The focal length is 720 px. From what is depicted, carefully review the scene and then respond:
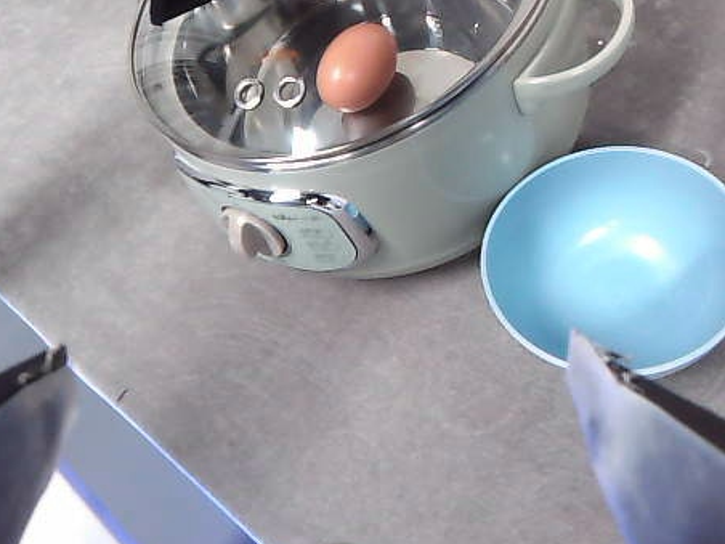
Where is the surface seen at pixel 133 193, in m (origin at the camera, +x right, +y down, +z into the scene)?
(-0.175, -0.060, 0.544)

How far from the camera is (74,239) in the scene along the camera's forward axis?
21.31 inches

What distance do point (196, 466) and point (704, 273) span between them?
0.293 metres

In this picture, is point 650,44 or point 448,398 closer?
point 448,398

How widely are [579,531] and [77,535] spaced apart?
290 mm

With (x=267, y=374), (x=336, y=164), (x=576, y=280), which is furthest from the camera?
(x=267, y=374)

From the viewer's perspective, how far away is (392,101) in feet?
1.472

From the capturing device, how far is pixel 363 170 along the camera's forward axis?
0.328 meters

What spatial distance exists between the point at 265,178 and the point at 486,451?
17.8 cm

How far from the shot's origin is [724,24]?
0.443 meters

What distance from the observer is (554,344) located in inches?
14.65

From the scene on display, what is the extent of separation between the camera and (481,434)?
0.382m

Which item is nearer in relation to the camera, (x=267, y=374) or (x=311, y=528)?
(x=311, y=528)

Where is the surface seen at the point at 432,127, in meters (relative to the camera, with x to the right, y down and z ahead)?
(0.031, -0.064, 0.320)

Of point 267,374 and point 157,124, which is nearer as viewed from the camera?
point 157,124

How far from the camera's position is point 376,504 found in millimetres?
384

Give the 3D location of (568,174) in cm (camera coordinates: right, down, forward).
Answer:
(10.6, -5.1, 37.7)

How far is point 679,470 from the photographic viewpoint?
103mm

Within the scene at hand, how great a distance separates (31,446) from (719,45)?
0.452 metres

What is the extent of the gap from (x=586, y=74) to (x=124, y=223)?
0.353m

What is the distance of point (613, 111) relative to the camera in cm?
44.1

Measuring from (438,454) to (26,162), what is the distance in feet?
1.419

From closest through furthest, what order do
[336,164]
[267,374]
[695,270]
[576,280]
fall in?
[336,164] → [695,270] → [576,280] → [267,374]
